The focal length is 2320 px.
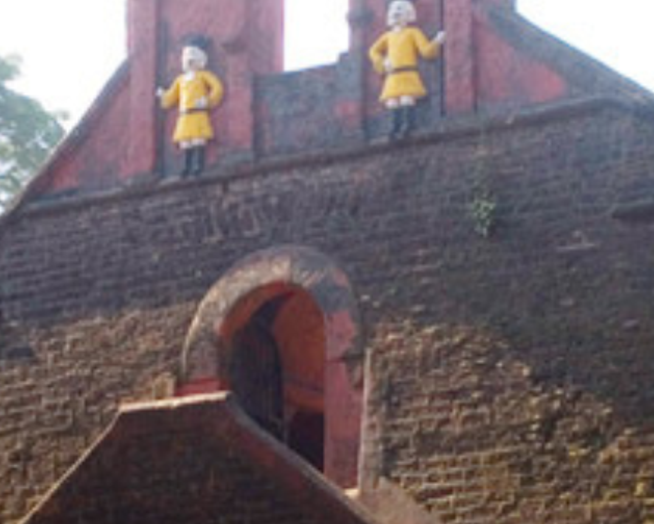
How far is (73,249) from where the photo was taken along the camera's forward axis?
1554cm

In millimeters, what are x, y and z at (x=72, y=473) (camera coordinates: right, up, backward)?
(-1407, -1168, -12860)

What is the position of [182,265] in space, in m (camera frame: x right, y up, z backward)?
(-0.93, -0.02, -15.05)

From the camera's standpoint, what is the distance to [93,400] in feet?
49.2

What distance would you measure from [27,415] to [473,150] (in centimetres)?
343

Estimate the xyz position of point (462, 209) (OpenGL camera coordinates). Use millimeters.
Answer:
(826, 323, -14184)

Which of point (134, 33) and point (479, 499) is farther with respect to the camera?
point (134, 33)

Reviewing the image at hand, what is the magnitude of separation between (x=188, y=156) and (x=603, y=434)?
3.72m

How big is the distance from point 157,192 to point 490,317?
108 inches

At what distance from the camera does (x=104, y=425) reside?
1488 cm

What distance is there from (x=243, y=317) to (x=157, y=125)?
164 centimetres

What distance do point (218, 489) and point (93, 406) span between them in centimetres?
268

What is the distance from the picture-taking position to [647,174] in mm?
13577

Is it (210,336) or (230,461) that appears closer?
(230,461)

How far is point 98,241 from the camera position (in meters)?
15.5

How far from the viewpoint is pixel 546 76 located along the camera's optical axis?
14.4 m

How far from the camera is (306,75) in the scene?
15.3m

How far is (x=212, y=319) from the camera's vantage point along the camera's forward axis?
14705 millimetres

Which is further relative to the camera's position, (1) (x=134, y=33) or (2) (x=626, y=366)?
(1) (x=134, y=33)

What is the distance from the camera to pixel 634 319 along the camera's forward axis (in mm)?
13285

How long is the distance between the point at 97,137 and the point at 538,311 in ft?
12.4
